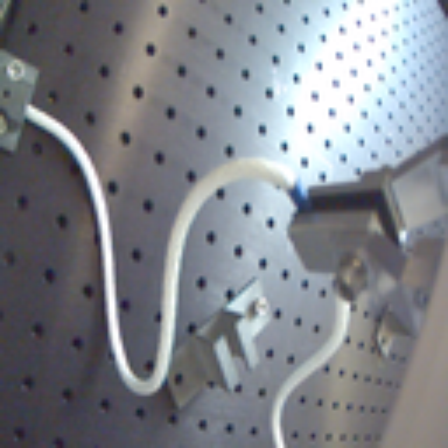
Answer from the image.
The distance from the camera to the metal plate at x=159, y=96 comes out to 23.2 cm.
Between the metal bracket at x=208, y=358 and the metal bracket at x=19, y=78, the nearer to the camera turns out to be the metal bracket at x=19, y=78.
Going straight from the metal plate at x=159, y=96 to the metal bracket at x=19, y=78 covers 9.1 cm.
